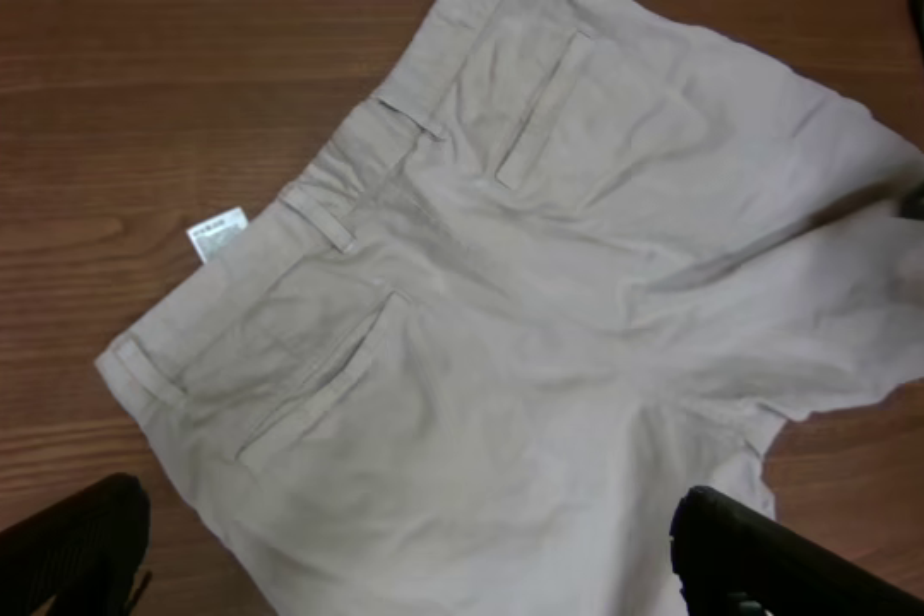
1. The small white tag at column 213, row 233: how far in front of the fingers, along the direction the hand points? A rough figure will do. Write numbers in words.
twenty-seven centimetres
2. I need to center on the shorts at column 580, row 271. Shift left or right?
right
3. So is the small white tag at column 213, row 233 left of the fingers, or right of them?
left
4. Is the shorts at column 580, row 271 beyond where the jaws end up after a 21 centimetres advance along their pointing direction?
yes
